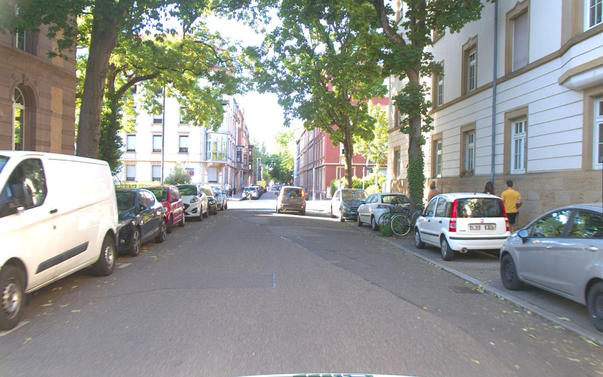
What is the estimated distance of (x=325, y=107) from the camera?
30.6 metres

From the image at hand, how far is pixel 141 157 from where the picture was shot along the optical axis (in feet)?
198

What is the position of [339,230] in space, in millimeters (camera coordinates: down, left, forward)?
(1538, -1167, 18124)

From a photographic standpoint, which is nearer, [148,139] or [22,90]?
[22,90]

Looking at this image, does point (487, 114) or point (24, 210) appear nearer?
point (24, 210)

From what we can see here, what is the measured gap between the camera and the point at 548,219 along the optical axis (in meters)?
7.69

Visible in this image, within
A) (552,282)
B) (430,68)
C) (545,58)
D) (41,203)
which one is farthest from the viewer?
(430,68)

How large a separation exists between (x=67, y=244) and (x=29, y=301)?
3.81 feet

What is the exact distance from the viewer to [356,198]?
2556 cm

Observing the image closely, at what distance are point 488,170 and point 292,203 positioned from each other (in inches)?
491

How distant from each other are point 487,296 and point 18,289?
6.46 metres

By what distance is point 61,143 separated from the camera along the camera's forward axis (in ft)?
86.0

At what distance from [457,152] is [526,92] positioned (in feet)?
19.2

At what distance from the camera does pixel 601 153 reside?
12362 mm

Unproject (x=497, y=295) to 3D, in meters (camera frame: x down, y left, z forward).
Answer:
(1.67, -3.05, 8.11)

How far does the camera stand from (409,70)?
646 inches

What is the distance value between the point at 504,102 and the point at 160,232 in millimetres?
11708

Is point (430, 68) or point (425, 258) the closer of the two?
point (425, 258)

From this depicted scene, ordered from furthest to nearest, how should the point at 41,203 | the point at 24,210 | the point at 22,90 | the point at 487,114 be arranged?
the point at 22,90 → the point at 487,114 → the point at 41,203 → the point at 24,210

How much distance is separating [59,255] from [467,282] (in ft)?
22.0

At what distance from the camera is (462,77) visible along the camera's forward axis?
68.3 ft

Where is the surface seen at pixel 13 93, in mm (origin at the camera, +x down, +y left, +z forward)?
(-3826, 12800, 22147)

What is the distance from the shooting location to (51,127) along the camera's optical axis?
83.3ft
